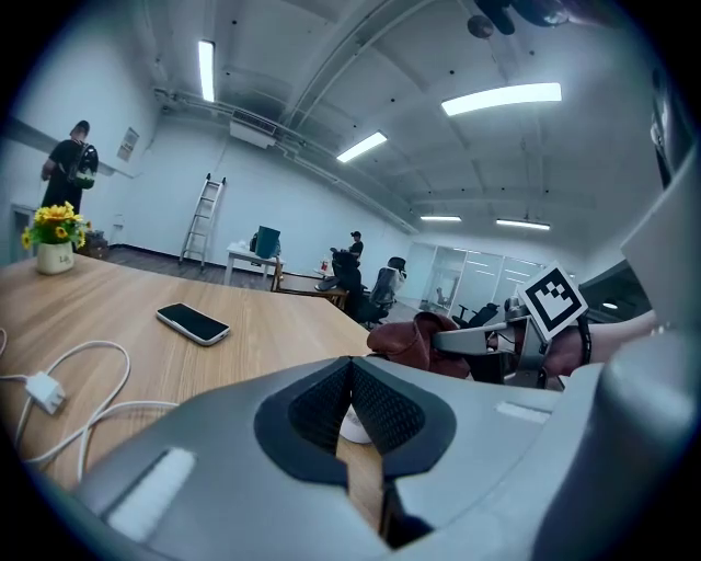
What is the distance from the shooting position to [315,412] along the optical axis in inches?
2.89

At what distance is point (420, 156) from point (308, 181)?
2705mm

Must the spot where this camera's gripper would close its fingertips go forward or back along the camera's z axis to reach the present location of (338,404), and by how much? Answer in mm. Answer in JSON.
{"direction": "back", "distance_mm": 26}

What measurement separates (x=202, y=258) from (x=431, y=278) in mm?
6286

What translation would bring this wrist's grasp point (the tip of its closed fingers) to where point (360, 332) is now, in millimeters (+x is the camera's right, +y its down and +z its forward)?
(30, 129, 419)

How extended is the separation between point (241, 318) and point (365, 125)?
153.04 inches

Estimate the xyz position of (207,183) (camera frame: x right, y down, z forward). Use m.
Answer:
(-2.860, -1.899, 2.477)

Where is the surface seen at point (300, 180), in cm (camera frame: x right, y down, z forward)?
(-117.1, -234.9, 359.8)

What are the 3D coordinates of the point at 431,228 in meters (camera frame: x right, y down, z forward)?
(3.013, -1.803, 5.630)

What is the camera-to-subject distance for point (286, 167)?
10.960ft

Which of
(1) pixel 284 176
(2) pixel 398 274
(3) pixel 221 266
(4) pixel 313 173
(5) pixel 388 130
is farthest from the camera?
(4) pixel 313 173

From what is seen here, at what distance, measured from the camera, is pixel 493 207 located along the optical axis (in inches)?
142.02

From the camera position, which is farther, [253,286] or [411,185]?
[411,185]

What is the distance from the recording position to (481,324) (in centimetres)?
279.0

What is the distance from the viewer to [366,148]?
7.666ft

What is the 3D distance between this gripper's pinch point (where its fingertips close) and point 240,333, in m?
0.320

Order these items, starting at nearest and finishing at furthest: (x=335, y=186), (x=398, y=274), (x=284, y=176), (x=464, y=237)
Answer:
1. (x=398, y=274)
2. (x=284, y=176)
3. (x=335, y=186)
4. (x=464, y=237)

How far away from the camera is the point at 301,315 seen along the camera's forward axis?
52.2cm

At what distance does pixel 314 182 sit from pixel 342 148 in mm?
1104

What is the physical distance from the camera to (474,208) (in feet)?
13.512

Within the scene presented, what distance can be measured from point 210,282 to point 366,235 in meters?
4.146

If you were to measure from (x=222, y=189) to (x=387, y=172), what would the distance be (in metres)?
4.130

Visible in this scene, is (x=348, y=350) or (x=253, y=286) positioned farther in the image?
(x=253, y=286)

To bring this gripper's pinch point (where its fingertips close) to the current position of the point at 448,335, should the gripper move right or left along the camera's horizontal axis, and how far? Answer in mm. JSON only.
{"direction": "right", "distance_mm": 119}

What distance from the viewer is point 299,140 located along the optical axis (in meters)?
2.806

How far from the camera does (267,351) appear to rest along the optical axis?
29.1cm

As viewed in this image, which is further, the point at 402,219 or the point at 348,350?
the point at 402,219
